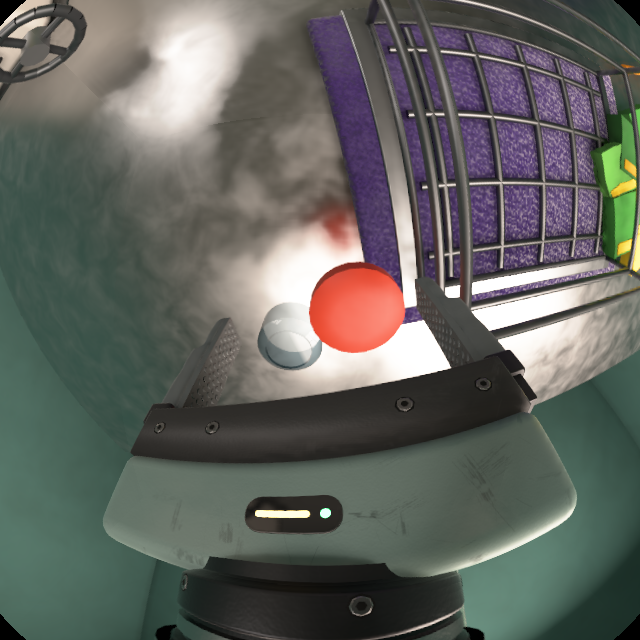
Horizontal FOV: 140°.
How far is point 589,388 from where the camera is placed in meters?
1.465

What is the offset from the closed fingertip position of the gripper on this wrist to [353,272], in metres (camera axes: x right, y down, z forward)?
(0.020, -0.026, 0.015)

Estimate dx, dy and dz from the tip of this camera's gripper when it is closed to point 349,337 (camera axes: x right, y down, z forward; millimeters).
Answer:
(20, 17, 36)

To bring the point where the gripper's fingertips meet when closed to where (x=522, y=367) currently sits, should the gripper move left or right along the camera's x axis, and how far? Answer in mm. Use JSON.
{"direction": "right", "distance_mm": 64}

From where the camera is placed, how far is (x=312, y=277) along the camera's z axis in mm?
296

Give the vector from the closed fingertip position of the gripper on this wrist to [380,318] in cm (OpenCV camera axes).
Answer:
(4.1, 0.3, 2.7)

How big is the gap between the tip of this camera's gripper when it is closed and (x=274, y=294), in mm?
166

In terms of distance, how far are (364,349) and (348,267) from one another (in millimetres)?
65

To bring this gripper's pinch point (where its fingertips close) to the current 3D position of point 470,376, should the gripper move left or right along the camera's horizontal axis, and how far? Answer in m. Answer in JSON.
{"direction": "right", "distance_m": 0.036}

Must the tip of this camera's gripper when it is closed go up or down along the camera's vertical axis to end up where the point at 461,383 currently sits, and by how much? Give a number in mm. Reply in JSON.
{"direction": "down", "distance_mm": 20}

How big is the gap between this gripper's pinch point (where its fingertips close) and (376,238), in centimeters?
14.1

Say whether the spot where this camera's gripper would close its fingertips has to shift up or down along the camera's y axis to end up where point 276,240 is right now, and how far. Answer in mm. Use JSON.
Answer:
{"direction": "up", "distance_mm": 82}

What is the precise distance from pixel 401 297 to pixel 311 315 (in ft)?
0.213

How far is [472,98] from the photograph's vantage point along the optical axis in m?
0.167

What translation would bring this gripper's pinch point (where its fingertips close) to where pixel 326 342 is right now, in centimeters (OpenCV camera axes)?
(0.3, 2.1, 4.4)

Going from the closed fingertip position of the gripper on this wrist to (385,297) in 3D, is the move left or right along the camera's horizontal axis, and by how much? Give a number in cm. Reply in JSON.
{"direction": "right", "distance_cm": 4.3}

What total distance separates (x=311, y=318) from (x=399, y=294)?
0.211 ft

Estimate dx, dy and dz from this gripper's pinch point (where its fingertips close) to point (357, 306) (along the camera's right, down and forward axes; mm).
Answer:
(24, -5, 23)

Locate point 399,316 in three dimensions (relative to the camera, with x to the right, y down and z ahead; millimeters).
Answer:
(57, -3, 183)

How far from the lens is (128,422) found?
0.478 metres
